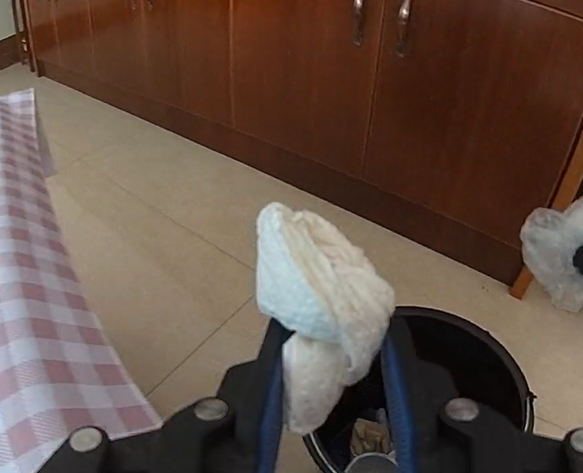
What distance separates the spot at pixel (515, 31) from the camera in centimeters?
roughly 53 cm

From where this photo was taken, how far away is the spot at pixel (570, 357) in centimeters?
roughly 66 cm

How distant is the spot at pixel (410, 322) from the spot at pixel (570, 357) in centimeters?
roughly 47 cm

